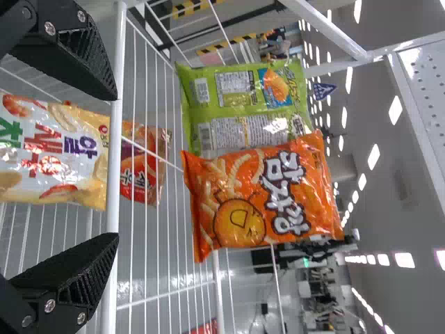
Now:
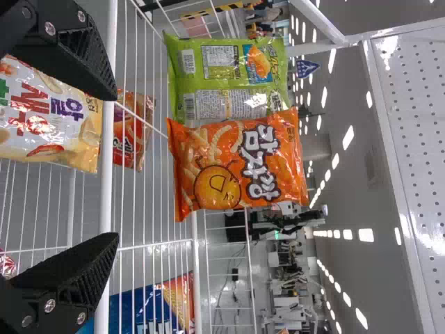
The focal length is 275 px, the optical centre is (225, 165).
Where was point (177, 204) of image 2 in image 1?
[196, 243]
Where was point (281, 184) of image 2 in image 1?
[311, 215]
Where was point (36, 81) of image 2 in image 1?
[50, 121]
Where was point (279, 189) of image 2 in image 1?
[308, 222]
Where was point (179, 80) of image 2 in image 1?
[193, 110]
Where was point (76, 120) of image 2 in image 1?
[89, 157]
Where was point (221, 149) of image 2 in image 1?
[241, 180]
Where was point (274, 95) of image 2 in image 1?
[296, 119]
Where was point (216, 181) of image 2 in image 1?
[237, 216]
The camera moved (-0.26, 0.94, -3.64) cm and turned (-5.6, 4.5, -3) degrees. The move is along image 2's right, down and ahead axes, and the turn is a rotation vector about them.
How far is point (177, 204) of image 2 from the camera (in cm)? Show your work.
Match in image 1: (196, 243)
Lens distortion: small
With the camera's turn undone = (196, 243) rotated by (5.6, -4.5, 3) degrees = (172, 213)
Disparity in y = 213 - 204 = 9 px, too small to triangulate
Depth by eye ~ 44.7 cm
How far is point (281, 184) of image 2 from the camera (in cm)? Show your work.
Match in image 1: (311, 215)
Lens distortion: small
With the camera's turn undone = (311, 215) rotated by (5.6, -4.5, 3) degrees = (285, 191)
Disparity in y = 191 - 184 = 7 px, too small to triangulate
Depth by eye ~ 45.7 cm
